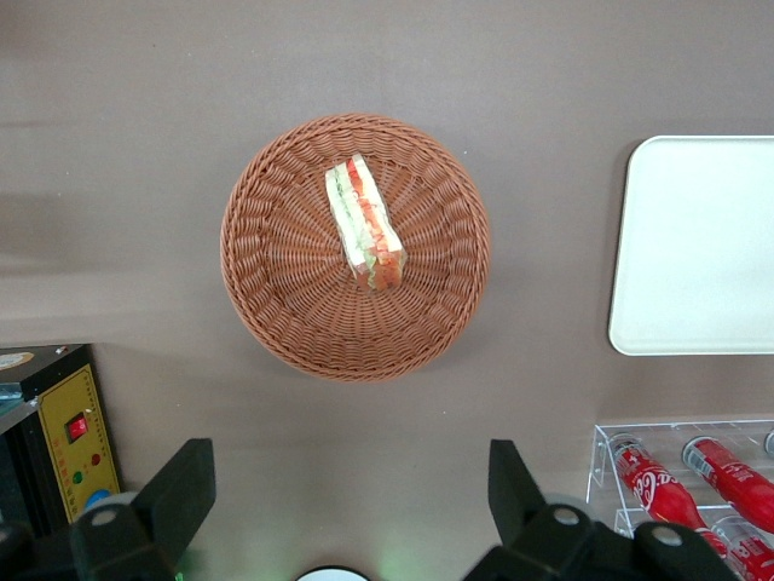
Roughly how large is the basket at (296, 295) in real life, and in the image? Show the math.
Physical size ≈ 29.0 cm
Opposite edges: (221, 247), (489, 247)
Size in pixels = 489 - 221 = 268 px
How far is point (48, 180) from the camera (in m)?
0.543
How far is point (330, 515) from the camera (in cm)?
66.0
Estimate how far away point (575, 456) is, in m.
0.641
